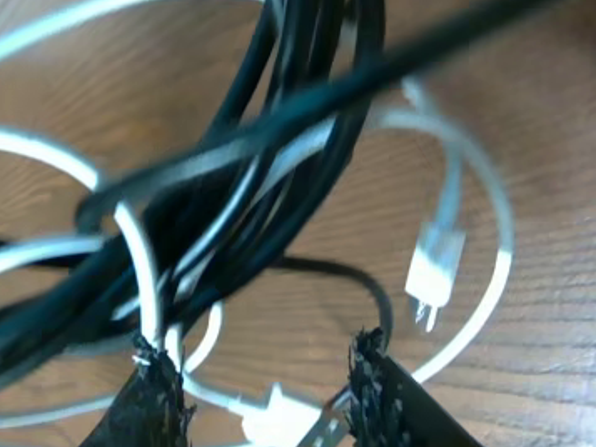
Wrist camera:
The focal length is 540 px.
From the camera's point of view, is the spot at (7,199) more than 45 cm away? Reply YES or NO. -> YES
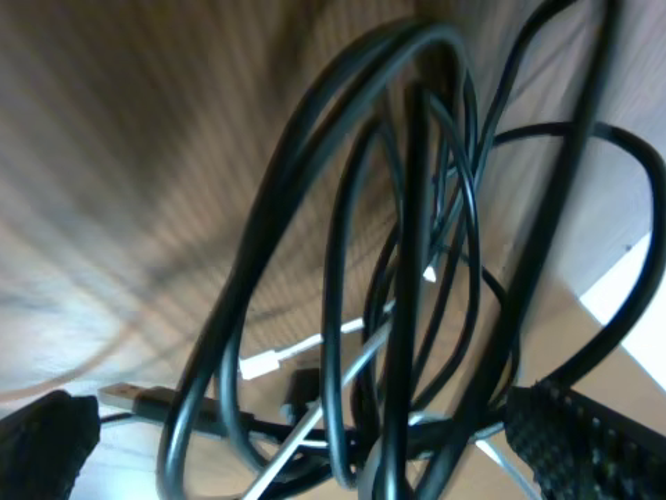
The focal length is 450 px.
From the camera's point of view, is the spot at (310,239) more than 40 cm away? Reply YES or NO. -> NO
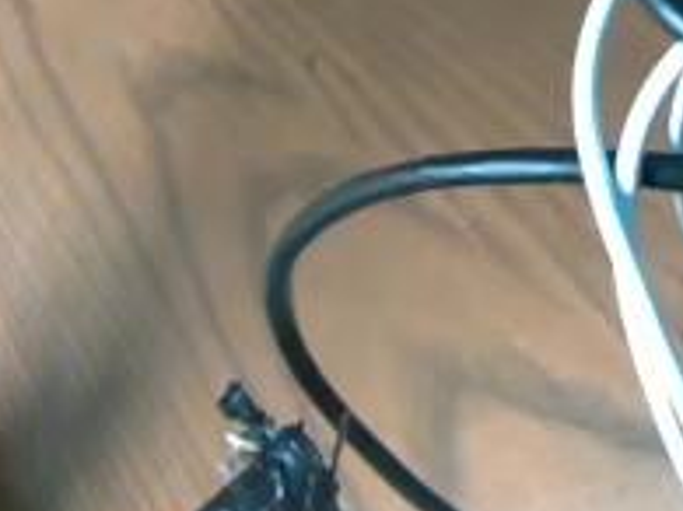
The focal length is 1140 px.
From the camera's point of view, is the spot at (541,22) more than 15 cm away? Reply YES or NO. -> YES
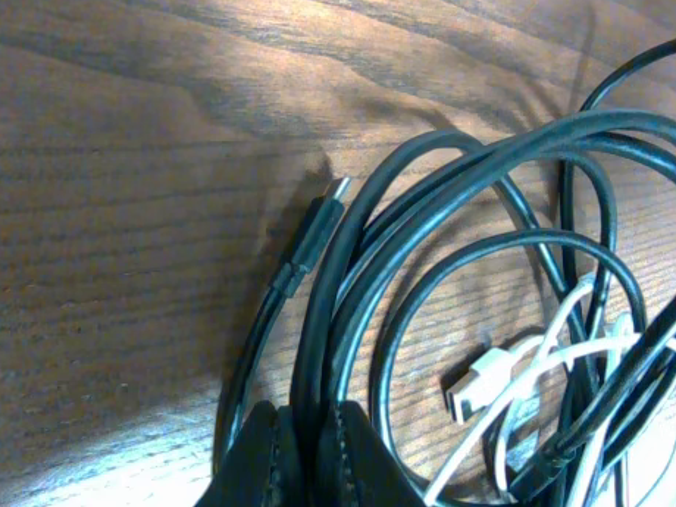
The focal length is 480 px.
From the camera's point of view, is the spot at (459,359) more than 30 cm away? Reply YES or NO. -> NO
